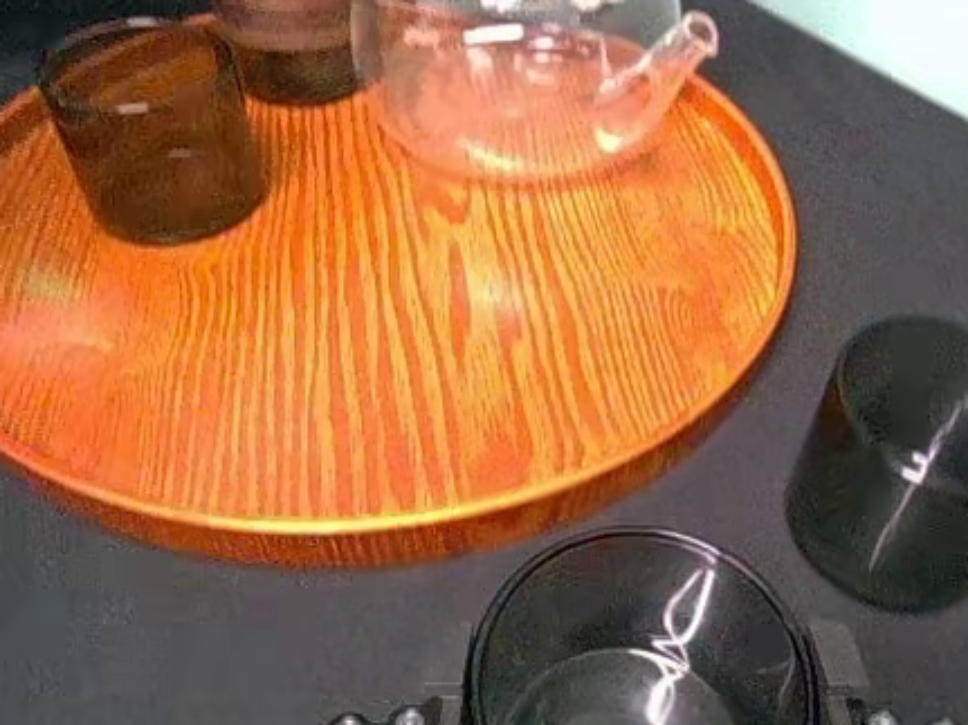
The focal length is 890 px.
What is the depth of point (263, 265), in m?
0.33
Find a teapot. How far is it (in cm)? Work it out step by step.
Location: (522, 37)
Edge pixels: (353, 7), (679, 7)
Size in the image = 679 - 353 = 326 px
Physical size: about 13.3 cm
Distance = focal length * physical size / size in the image = 890 * 13.3 / 326 = 36.3 cm
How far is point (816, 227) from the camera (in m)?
0.38
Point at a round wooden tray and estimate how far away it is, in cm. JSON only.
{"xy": [416, 362], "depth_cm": 30.3}
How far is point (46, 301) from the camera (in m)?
0.31
